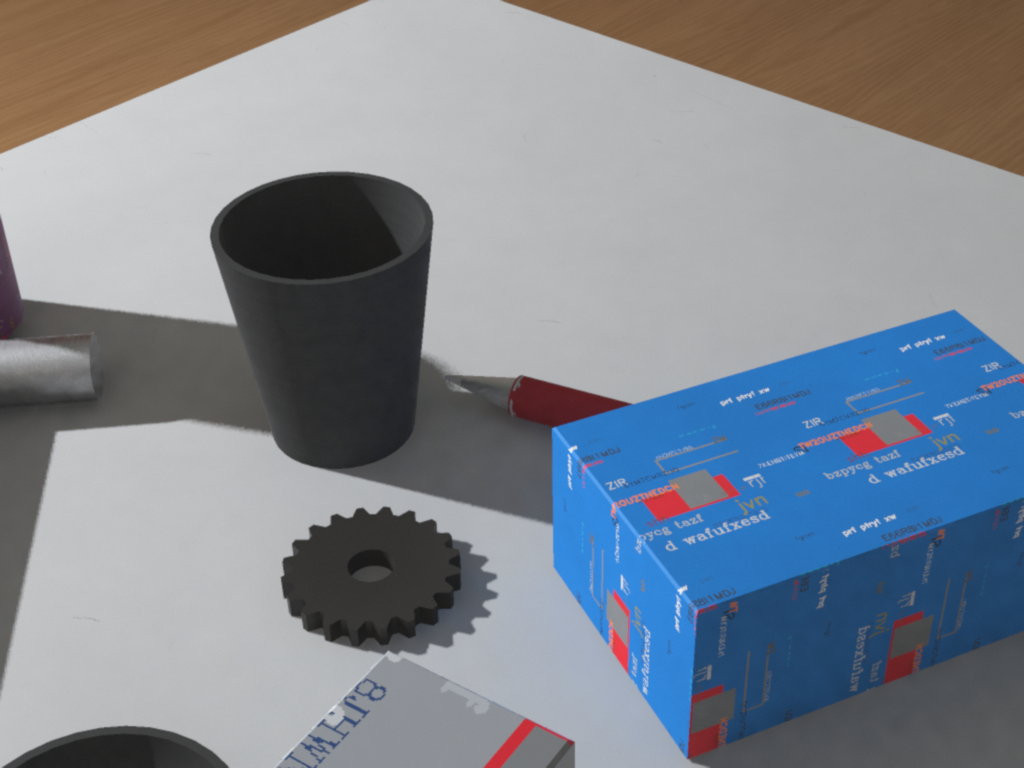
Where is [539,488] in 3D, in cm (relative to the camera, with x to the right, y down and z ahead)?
(1.0, 3.9, 56.9)

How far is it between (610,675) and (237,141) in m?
0.414

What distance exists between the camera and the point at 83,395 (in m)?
0.608

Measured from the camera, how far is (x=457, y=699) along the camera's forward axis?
254 millimetres

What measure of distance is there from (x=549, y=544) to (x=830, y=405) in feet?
0.365

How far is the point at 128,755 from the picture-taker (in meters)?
0.451

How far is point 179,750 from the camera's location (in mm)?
447

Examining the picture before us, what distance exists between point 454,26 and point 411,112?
114mm

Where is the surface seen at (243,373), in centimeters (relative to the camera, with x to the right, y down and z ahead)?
(-11.0, -0.4, 63.2)

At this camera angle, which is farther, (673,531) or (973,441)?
(973,441)

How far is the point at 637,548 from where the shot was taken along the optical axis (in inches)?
17.98

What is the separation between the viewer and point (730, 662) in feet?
1.466

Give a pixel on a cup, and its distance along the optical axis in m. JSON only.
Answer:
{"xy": [332, 329], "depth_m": 0.533}

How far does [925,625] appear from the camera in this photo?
0.479m

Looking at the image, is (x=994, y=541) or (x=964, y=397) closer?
(x=994, y=541)

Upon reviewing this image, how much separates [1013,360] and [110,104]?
2.363 meters

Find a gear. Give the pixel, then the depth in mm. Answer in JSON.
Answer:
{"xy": [381, 601], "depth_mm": 512}

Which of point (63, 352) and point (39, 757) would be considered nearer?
point (39, 757)

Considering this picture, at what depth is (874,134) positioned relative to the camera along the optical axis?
2.591 ft
